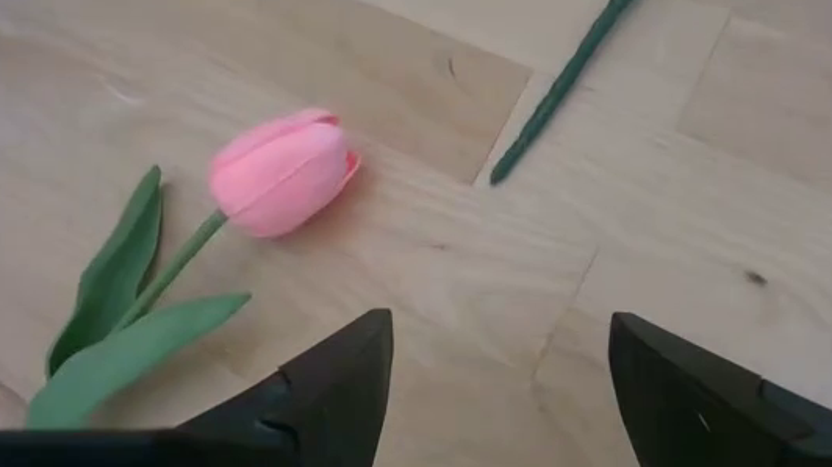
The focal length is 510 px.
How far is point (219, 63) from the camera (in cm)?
19.6
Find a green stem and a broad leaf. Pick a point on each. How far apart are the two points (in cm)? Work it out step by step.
Green stem: pixel (210, 225), depth ≈ 16.3 cm
Broad leaf: pixel (108, 364), depth ≈ 15.1 cm
Offset across the image ≈ 5.0 cm
Depth offset = 16.3 - 15.1 = 1.2 cm
Total distance = √(offset across the image² + depth offset²) = √(5.0² + 1.2²) = 5.1 cm
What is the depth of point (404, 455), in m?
0.156
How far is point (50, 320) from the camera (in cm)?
18.2
